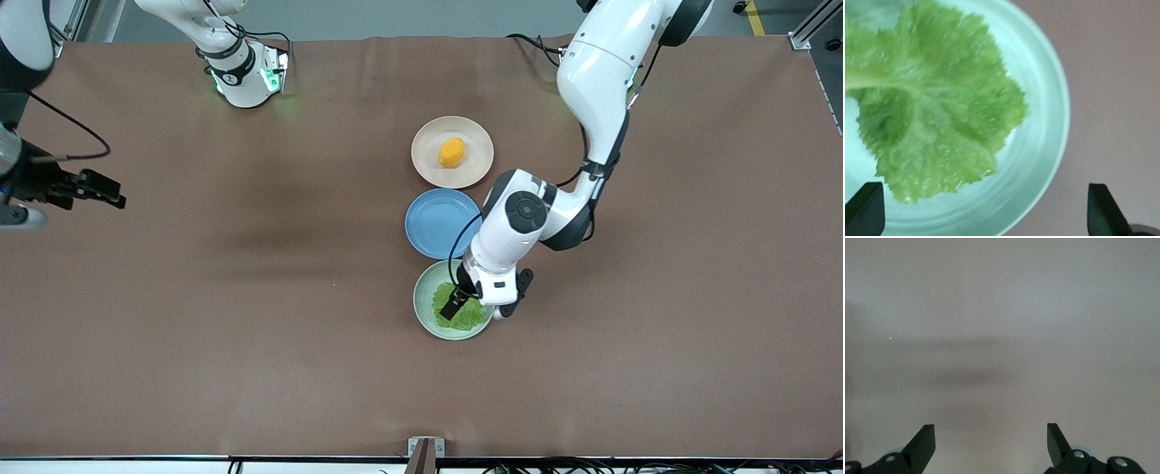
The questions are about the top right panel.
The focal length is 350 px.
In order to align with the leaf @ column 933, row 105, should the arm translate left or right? From what I can see, left.
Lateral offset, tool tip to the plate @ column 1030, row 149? From here, 2.8 cm right.
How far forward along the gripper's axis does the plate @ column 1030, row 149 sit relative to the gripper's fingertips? Estimated 9.7 cm.
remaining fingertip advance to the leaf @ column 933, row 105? Around 5.9 cm to go.
